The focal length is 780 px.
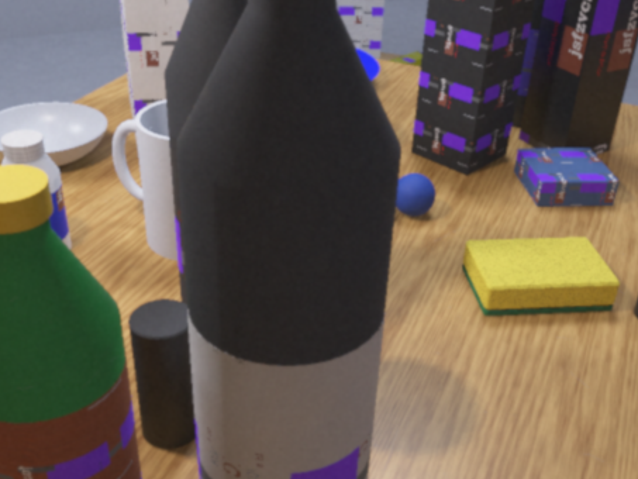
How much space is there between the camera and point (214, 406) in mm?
341

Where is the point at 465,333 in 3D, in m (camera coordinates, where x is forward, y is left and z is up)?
(0.584, -0.110, -0.070)

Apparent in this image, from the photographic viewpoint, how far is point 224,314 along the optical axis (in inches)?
12.15

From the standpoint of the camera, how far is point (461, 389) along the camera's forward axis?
1.744ft

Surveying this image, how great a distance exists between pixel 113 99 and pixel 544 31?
1.628 ft

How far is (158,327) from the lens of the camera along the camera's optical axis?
17.25 inches

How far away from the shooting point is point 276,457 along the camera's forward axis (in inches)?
13.43

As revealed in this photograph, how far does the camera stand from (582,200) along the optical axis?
0.76 meters

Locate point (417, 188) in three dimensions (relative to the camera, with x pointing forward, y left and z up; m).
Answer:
(0.705, -0.089, 0.046)

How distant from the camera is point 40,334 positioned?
302mm

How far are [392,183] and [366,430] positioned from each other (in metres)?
0.13

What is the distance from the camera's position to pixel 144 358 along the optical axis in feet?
1.45

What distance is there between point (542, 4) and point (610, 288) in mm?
377
